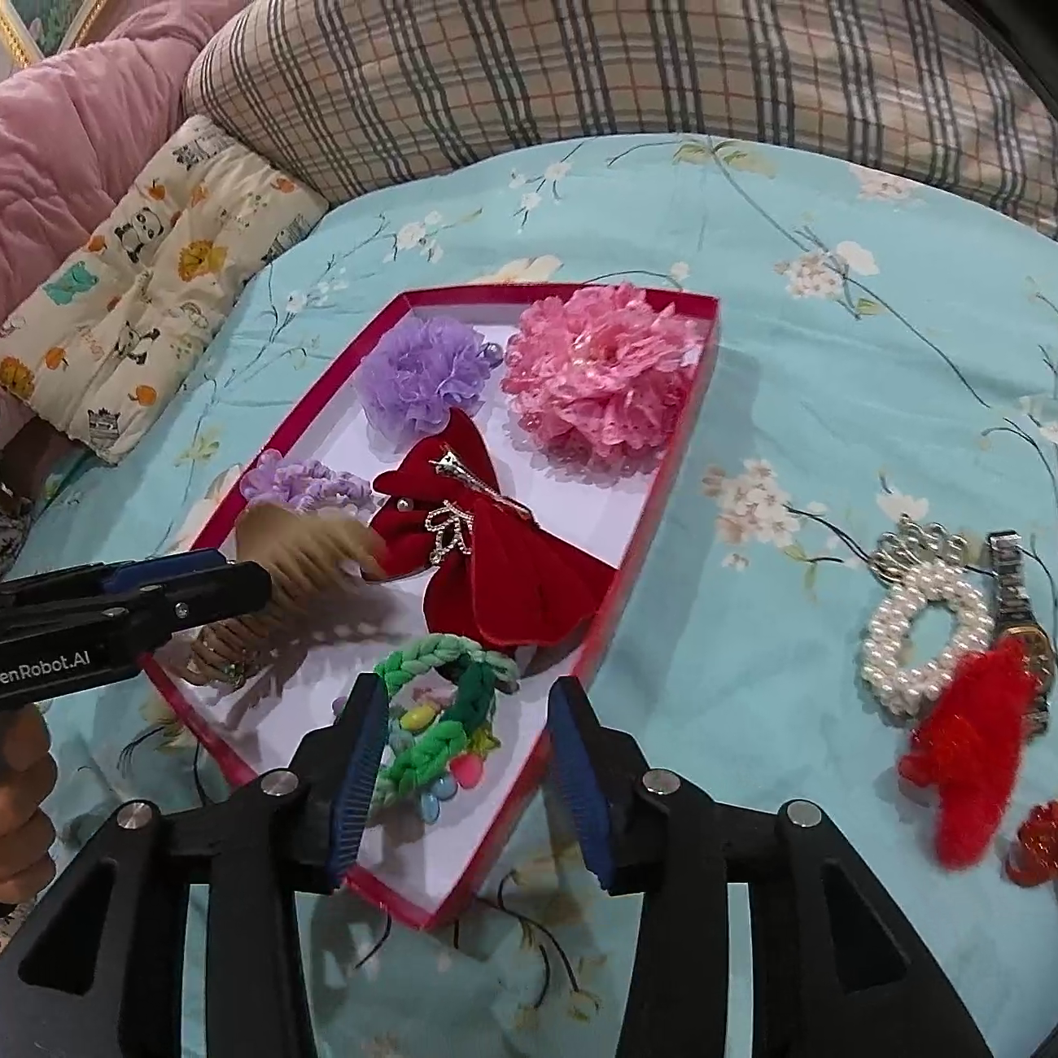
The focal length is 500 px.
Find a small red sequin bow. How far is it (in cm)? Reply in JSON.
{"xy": [507, 585], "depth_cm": 16.5}
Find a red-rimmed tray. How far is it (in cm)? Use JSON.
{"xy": [421, 872], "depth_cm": 14.5}
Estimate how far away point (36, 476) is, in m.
0.479
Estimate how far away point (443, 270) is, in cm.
33.8
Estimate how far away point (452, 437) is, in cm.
21.9
